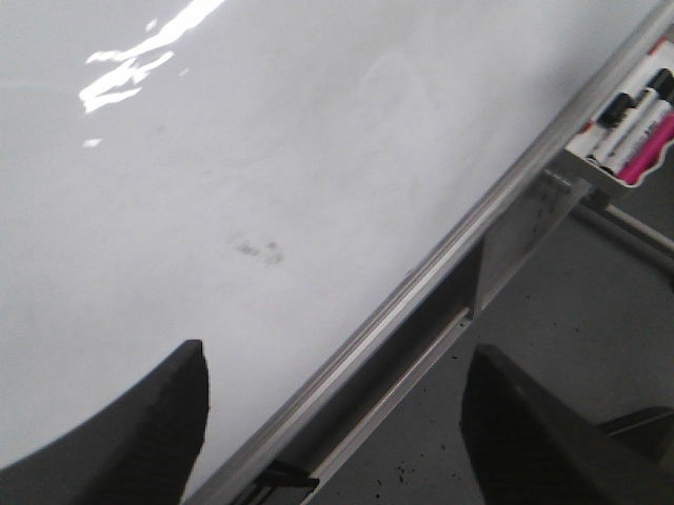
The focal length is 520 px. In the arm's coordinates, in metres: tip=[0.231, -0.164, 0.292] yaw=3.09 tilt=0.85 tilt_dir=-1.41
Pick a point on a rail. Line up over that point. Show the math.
Rail: pixel (442, 264)
Spot straight below the gripper: (439, 486)
Offset right in the image ≈ 0.028 m
Offset up in the image ≈ 0.104 m
Image right, in the arm's axes = (cos(yaw), sin(yaw)) = (cos(3.09), sin(3.09)) = (-0.999, 0.052)
Image up, in the arm's axes = (-sin(yaw), cos(yaw)) = (-0.052, -0.999)
Move = offset right × image right + offset up × image up = 0.028 × (-0.999, 0.052) + 0.104 × (-0.052, -0.999) = (-0.033, -0.102) m
New position = tip + move = (0.231, -0.164) + (-0.033, -0.102) = (0.198, -0.266) m
Length of the move = √((-0.033)² + (-0.102)²) = 0.107 m
Lined up already (within 0.02 m)? 0.107 ≥ 0.02, so no
